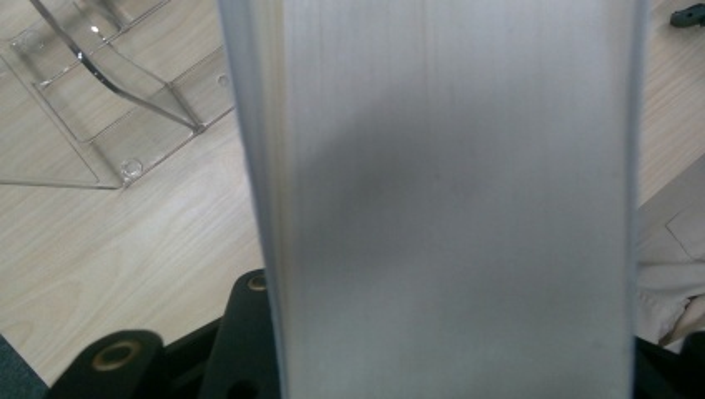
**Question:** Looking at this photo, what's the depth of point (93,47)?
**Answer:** 28.8 cm

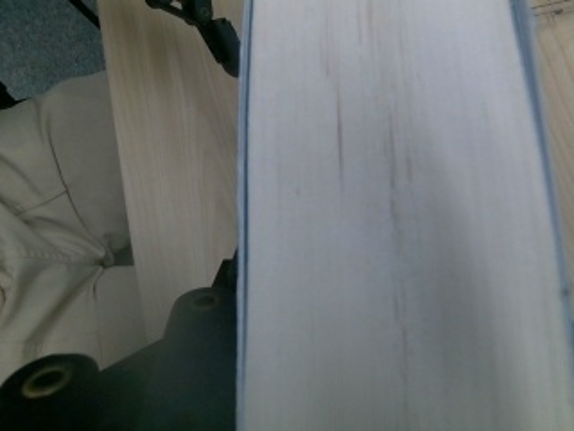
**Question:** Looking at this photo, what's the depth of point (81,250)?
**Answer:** 42.1 cm

